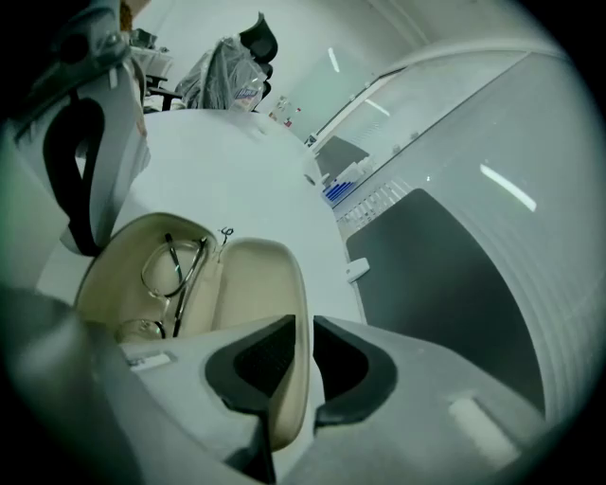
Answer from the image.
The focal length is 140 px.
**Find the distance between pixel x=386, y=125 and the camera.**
The depth is 53.0 cm.

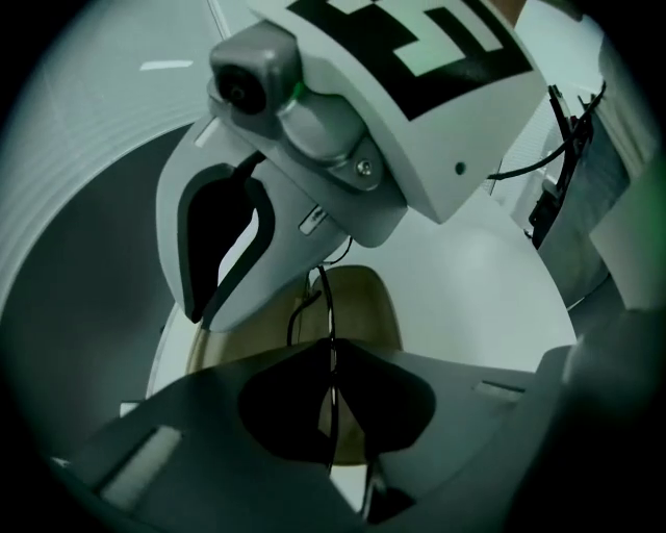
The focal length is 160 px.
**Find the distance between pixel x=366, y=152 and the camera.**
The depth is 6.1 cm.

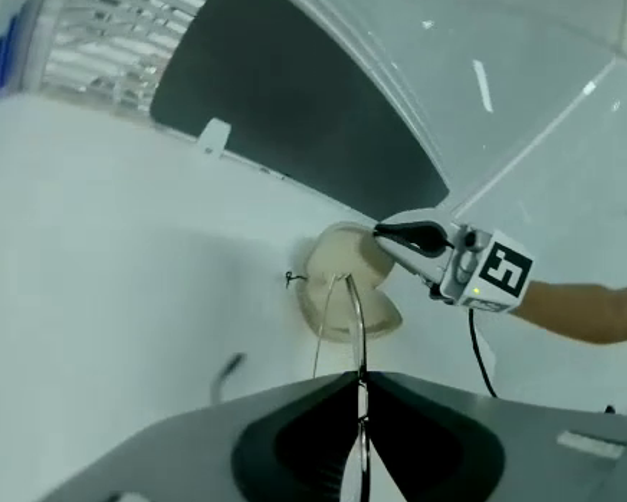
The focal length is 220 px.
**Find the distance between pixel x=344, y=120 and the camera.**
The depth is 35.6 cm.

